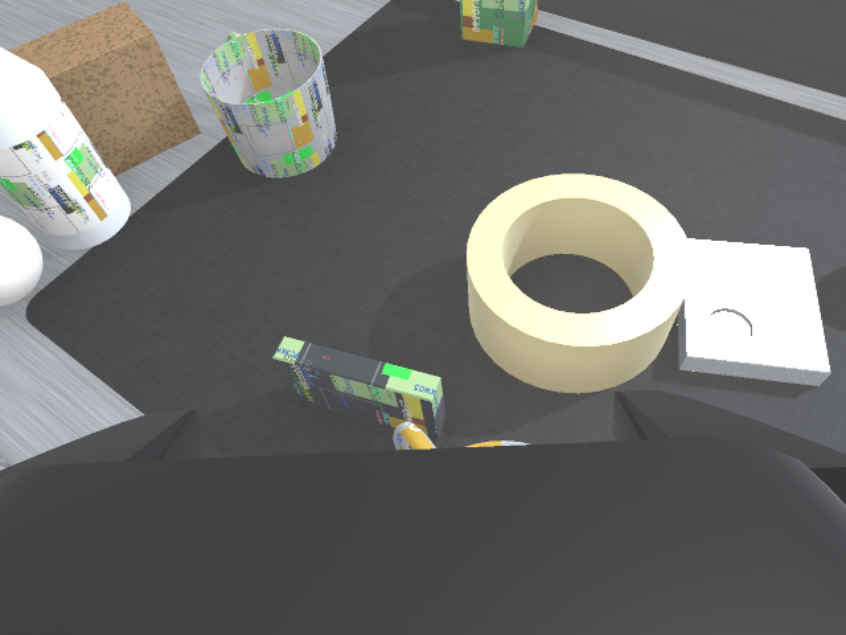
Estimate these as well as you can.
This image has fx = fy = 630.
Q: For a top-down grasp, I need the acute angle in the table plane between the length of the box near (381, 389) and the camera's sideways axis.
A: 19 deg.
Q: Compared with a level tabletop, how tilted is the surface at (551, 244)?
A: 90 deg.
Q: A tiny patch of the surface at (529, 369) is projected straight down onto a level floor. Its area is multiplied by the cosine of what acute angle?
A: 90 deg.
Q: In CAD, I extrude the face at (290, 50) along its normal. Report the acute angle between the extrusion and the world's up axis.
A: 88 deg.
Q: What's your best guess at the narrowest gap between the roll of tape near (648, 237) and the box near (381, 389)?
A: 42 millimeters.
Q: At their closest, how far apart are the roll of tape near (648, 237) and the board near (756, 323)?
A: 4 millimeters.
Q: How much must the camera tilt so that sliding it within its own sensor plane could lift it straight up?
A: 56 deg.
